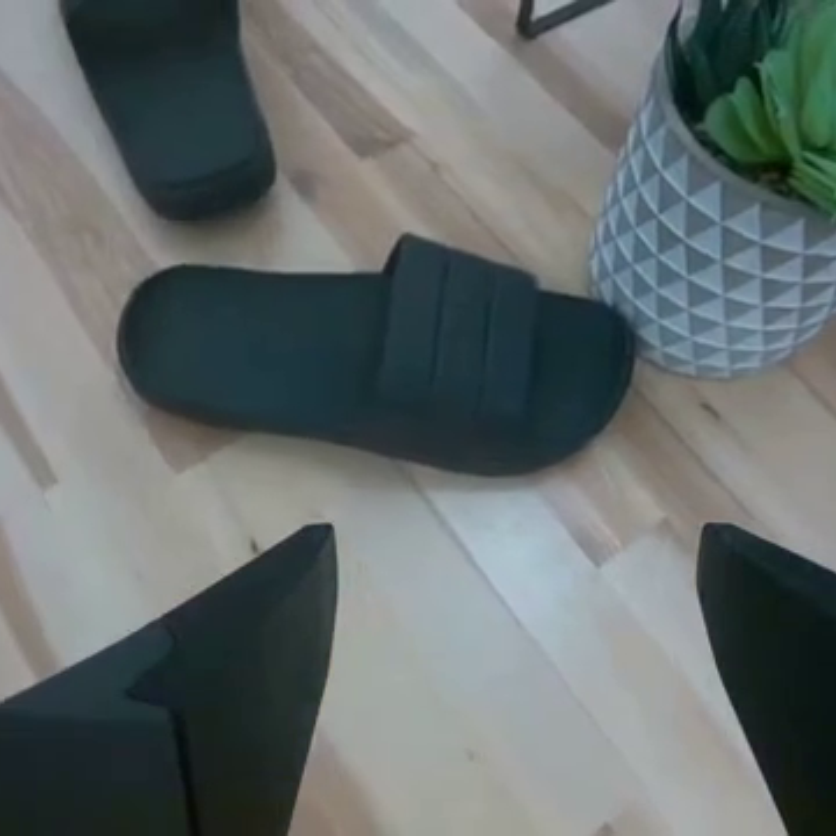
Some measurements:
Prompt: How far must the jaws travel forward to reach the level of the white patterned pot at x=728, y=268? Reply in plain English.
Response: Measured along the approach axis, the fingertips are short of the white patterned pot at x=728, y=268 by 22.1 cm.

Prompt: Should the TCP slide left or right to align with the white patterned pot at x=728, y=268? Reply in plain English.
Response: Relative to my fingers, the white patterned pot at x=728, y=268 is on my right.

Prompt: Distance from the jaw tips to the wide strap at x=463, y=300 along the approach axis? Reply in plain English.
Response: Ignoring sideways offset, the wide strap at x=463, y=300 is ahead of the fingertips along the approach axis by 23.3 cm.

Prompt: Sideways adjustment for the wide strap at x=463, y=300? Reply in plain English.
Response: The arm's lateral step to align the jaws with the wide strap at x=463, y=300 is 0.4 cm left.

